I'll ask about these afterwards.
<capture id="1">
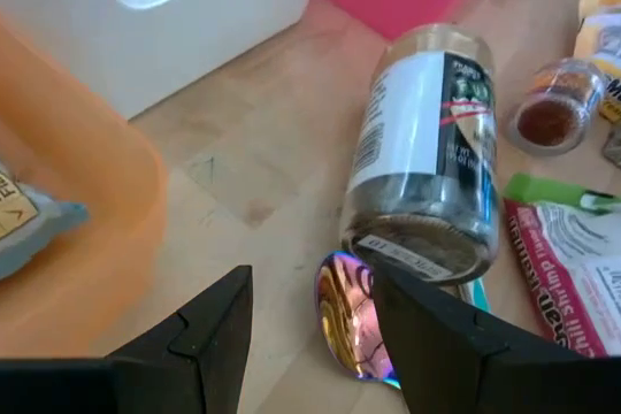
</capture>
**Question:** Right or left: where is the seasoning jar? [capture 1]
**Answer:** Right

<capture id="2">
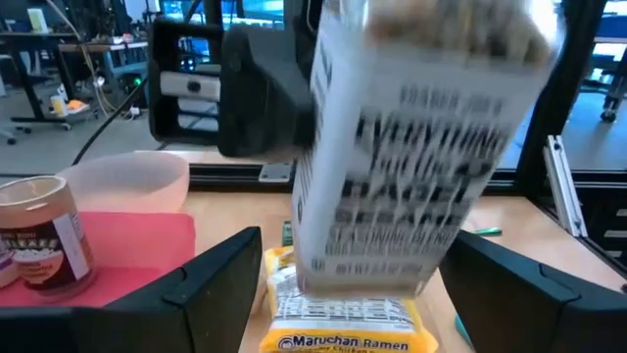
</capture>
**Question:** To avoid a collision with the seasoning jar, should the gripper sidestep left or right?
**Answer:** Right

